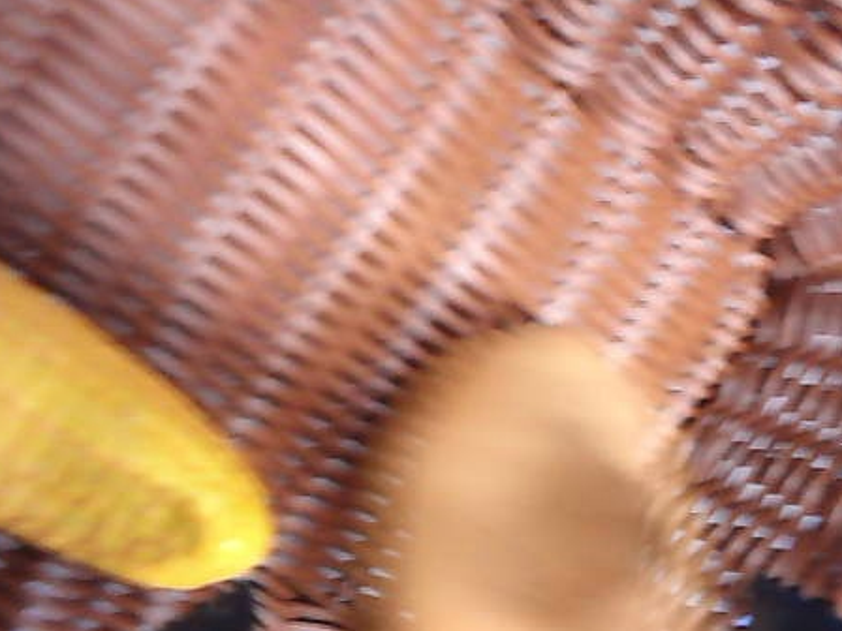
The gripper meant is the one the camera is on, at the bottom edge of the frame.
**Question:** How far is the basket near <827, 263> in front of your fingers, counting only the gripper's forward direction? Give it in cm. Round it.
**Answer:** 12 cm.

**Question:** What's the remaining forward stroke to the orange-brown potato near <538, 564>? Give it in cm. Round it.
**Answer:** 6 cm.

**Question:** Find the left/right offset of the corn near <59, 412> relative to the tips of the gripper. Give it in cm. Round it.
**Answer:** Left 8 cm.

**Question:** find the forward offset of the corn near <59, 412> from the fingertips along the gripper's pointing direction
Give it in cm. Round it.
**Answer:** 4 cm.

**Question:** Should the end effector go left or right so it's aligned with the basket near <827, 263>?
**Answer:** Right.

